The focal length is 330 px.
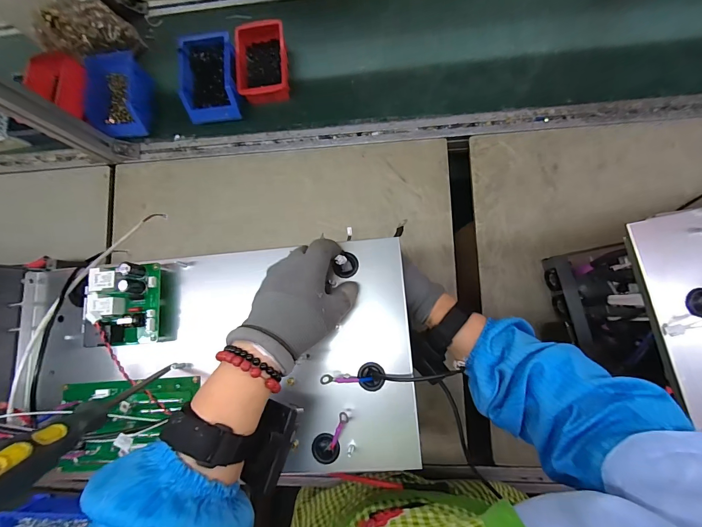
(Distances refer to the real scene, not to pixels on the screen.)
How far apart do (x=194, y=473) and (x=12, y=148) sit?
0.921 m

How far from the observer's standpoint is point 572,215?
0.600 metres

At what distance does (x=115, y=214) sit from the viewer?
2.344ft

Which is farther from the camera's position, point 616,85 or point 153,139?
point 153,139

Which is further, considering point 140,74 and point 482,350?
point 140,74

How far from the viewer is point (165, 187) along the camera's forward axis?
699 mm

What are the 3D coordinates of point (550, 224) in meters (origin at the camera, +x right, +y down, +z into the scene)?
(0.359, -0.070, 0.600)

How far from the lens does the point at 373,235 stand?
63.7 centimetres

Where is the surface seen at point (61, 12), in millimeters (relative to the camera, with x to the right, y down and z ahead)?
(-565, -491, 652)

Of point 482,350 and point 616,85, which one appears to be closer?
point 482,350

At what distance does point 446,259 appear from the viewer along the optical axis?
619 millimetres

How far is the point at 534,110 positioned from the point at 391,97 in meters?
0.273

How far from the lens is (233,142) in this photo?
2.306 ft

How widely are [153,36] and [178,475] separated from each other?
908 millimetres

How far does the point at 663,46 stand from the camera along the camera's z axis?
0.629 m

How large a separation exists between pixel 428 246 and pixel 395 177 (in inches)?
5.94

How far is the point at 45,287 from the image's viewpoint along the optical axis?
44.1cm

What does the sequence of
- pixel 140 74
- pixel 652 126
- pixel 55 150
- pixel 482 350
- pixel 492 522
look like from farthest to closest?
pixel 55 150, pixel 140 74, pixel 652 126, pixel 482 350, pixel 492 522

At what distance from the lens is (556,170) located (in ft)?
2.028

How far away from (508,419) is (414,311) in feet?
0.482

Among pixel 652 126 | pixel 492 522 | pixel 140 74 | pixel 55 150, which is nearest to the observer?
pixel 492 522

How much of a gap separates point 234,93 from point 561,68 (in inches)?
24.45

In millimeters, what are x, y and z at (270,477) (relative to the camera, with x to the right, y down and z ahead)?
(-67, 178, 278)
